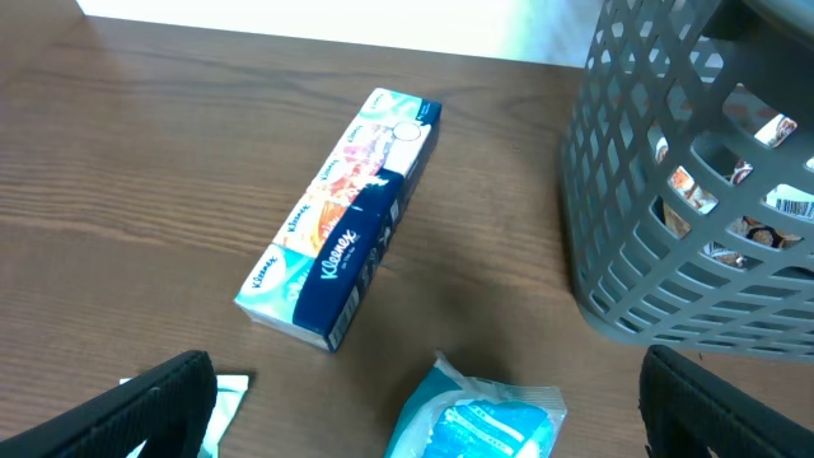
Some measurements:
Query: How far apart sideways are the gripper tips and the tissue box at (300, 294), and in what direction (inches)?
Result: 3.1in left.
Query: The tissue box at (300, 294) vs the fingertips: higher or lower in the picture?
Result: Higher.
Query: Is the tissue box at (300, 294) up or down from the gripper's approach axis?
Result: Down.
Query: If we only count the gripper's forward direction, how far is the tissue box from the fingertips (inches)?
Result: 7.0in.
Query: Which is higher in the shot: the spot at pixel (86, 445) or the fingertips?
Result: The fingertips.
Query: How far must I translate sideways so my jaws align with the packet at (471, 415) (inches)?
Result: 1.5in right.
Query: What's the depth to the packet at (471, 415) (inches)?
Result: 9.6in.
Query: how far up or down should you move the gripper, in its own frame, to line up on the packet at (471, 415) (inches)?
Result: 5.2in down.
